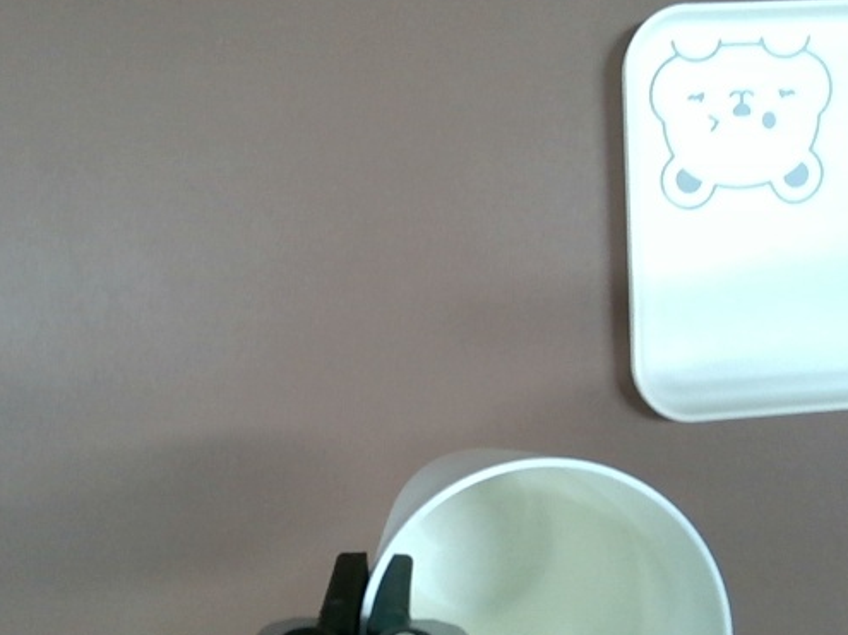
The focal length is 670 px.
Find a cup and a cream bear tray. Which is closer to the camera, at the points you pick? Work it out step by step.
Cup: pixel (562, 555), depth ≈ 20.6 cm
Cream bear tray: pixel (790, 125), depth ≈ 36.4 cm
Compare the depths: 20.6 < 36.4
Closer to the camera: cup
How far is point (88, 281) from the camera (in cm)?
35.2
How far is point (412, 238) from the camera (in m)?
0.36
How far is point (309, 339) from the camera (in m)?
0.36
